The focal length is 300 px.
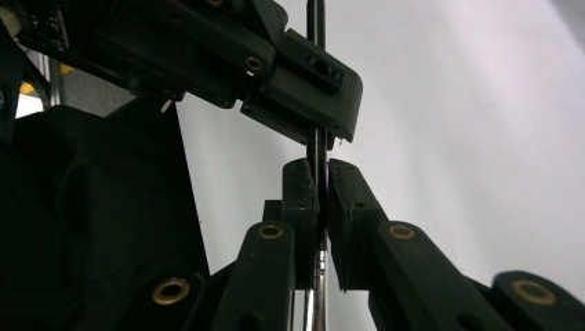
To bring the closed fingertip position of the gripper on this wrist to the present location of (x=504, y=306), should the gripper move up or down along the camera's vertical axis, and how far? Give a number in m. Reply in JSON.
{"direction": "down", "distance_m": 0.019}

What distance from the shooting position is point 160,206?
244 millimetres

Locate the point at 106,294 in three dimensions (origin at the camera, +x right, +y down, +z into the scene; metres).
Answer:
(-0.136, 0.095, 0.219)

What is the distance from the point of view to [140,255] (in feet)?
0.743

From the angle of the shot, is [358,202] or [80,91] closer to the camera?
[358,202]

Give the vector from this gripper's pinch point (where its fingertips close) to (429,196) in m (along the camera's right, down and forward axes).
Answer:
(0.075, 0.013, 0.070)

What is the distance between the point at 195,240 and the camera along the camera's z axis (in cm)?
23.5

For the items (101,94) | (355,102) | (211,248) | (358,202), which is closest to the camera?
(358,202)

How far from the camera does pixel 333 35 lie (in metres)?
0.218

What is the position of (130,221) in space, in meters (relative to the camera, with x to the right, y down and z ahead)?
(-0.128, 0.045, 0.236)

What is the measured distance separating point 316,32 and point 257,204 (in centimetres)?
13.9

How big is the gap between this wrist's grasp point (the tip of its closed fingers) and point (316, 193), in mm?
22

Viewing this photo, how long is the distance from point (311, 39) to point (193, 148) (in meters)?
0.161

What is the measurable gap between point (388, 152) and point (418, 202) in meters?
0.036

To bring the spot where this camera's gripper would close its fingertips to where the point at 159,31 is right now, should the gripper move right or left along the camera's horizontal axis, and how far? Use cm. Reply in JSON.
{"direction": "left", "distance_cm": 5.2}

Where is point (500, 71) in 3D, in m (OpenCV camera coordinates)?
(0.130, -0.059, 0.186)

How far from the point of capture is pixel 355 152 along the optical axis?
0.651 feet

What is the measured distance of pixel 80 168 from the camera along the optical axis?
25.0cm

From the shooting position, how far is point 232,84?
11.6 centimetres

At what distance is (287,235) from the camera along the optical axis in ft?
0.227

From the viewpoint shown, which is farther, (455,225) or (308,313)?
(455,225)

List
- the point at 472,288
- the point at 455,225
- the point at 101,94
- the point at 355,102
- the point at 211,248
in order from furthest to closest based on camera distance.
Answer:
the point at 101,94 → the point at 211,248 → the point at 455,225 → the point at 355,102 → the point at 472,288

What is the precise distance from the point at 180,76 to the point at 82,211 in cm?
19.9

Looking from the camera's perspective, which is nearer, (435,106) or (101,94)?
(435,106)

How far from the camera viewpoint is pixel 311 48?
9.8 cm

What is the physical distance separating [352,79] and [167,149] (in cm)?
22.3

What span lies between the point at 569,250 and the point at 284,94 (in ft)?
0.586
